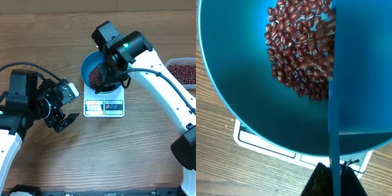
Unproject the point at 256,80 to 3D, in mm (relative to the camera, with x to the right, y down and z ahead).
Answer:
(-30, -15, 198)

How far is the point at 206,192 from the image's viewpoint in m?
0.318

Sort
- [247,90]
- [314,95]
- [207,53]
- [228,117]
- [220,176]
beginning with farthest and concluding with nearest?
[220,176] > [228,117] > [314,95] > [247,90] > [207,53]

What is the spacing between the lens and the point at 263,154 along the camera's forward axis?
289mm

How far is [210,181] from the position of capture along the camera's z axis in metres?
0.313

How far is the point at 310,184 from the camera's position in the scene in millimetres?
75

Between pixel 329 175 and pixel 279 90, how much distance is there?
13.3 centimetres

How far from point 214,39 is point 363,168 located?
0.638ft

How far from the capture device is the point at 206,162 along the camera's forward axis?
308mm

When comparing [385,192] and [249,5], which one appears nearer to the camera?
[249,5]

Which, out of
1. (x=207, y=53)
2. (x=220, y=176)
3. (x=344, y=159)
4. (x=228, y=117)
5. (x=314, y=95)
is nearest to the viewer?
(x=207, y=53)

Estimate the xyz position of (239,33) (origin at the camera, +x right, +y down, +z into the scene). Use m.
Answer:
(-0.042, -0.051, 0.190)

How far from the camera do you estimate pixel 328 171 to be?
0.083 meters

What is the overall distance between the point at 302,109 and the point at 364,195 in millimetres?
139

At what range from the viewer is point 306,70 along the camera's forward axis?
0.670 feet

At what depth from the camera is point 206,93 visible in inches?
11.28

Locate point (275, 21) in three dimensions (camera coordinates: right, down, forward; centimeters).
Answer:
(-1.6, -6.7, 20.6)

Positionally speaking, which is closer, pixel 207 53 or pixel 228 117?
pixel 207 53

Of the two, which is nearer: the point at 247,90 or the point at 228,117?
the point at 247,90

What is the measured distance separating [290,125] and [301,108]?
0.022 m

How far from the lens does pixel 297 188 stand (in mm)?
289

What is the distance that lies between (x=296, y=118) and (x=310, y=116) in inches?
0.49

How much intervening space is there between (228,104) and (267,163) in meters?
0.144
